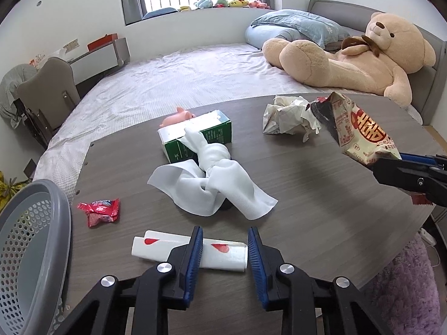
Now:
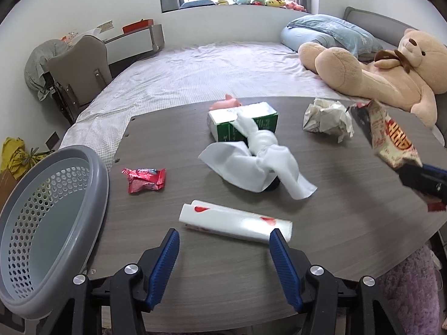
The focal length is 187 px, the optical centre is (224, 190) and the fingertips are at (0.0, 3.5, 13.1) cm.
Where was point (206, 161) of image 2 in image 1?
[157, 185]
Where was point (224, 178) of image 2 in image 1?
[175, 203]
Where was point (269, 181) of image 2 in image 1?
[219, 202]
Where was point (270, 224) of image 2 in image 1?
[222, 251]
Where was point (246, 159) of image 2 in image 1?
[191, 181]
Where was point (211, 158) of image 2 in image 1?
[161, 182]
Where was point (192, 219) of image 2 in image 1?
[143, 252]
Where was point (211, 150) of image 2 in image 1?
[159, 174]
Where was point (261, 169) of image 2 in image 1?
[207, 191]
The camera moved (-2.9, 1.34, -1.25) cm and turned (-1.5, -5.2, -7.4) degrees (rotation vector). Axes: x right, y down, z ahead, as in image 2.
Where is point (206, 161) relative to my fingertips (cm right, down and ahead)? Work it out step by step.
Same point in image 1: (157, 185)
Lens distortion: too large to triangulate
Depth by eye ~ 18.9 cm
Right of the camera = (x - centre x) * depth / focal length = (206 - 224) * 18.9 / 187 = -1.8 cm
Down from the camera = (y - centre y) * depth / focal length = (161 - 190) * 18.9 / 187 = -2.9 cm
From the fingertips = (right, down, depth) - fingertips = (-1.8, -2.9, 18.9) - (0.0, 3.5, 13.1) = (-1.8, -6.4, 5.8) cm
If I closed now, would that point be between the fingertips? no
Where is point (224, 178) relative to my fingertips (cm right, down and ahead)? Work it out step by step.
Same point in image 1: (175, 203)
Lens distortion: small
Corrected for the turn = (175, 203) rotated by (1.5, 5.2, 7.4) degrees = (192, 193)
Shift in x = 192 - 224 = -32 px
Pixels from centre = 192 - 224 = -32 px
Depth = (focal length * move right - pixels from centre * move ahead) / shift = (187 * (-2.9) - (-32) * (-1.25)) / (-32) = (-542.3 - 40) / (-32) = -582.3 / (-32) = 18.2 cm
Right of the camera = (x - centre x) * depth / focal length = (224 - 224) * 18.2 / 187 = 0.0 cm
Down from the camera = (y - centre y) * depth / focal length = (178 - 190) * 18.2 / 187 = -1.2 cm
From the fingertips = (right, down, depth) - fingertips = (0.0, -1.2, 18.2) - (0.0, 3.5, 13.1) = (0.0, -4.7, 5.1) cm
If I closed now, would that point be between the fingertips? no
